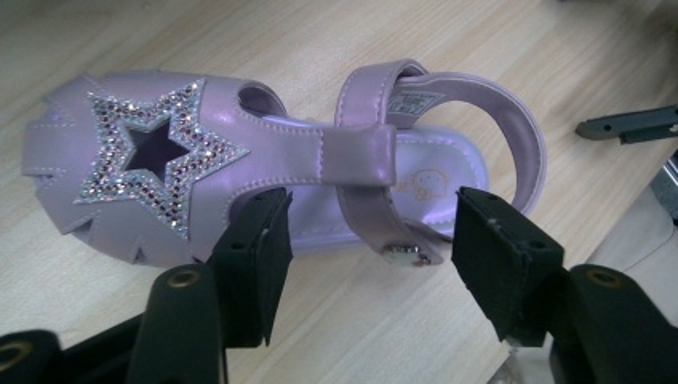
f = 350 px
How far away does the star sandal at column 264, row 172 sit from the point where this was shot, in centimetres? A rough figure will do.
Around 10 centimetres.
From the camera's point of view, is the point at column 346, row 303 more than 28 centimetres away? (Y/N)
N.
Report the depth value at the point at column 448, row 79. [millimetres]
Around 118 millimetres.
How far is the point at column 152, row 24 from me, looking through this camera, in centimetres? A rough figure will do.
Around 15 centimetres.
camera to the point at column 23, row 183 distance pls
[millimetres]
Around 131 millimetres.
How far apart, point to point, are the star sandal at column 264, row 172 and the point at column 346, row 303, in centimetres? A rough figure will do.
Around 8 centimetres.
